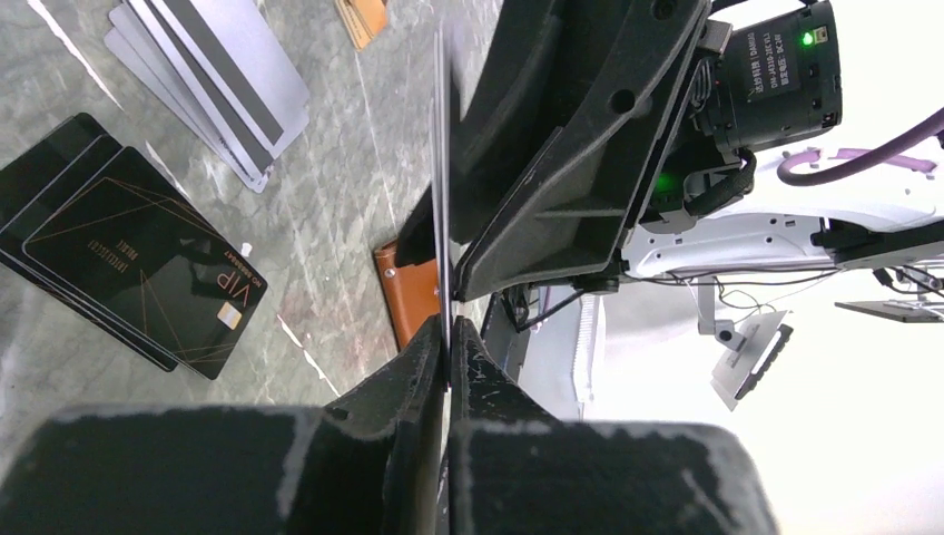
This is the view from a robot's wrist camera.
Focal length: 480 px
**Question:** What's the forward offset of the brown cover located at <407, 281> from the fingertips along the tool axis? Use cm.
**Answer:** 13.1 cm

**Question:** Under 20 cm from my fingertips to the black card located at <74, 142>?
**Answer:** Yes

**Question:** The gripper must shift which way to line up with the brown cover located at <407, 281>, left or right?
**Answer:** Left

